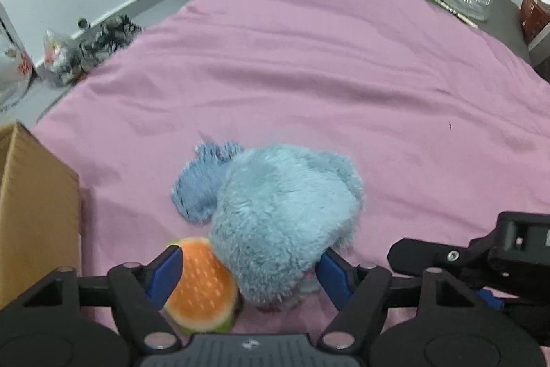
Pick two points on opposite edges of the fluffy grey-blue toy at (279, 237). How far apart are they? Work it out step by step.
Physical size ~ 8.4 cm
Opposite edges: (263, 305), (303, 147)
Size in the image = sqrt((303 - 263)**2 + (305 - 147)**2) = 163 px
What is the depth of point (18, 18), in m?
0.737
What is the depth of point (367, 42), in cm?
28.9
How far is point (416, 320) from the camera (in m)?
0.061
